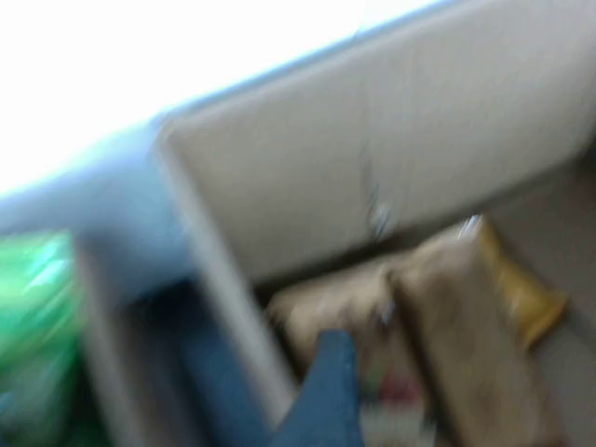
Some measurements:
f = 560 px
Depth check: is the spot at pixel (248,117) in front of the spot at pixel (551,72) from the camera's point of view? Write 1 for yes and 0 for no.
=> 1
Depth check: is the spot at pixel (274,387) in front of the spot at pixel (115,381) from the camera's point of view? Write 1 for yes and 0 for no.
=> 1
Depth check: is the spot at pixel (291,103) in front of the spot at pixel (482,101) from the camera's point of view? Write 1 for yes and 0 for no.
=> 1
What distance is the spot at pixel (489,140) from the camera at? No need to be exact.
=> 31 cm
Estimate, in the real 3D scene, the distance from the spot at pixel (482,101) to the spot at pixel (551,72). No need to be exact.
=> 4 cm
